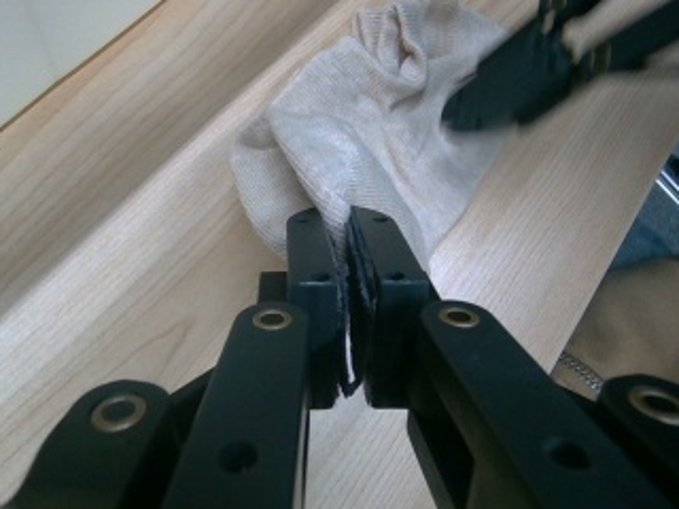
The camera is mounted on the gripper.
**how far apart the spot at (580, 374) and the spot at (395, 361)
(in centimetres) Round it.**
17cm.

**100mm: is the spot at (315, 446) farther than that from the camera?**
Yes.

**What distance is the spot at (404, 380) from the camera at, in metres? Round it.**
0.08m.

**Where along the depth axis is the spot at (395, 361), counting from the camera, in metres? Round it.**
0.08m.

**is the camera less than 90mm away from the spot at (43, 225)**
No.

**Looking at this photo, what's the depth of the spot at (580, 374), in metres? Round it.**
0.22m.

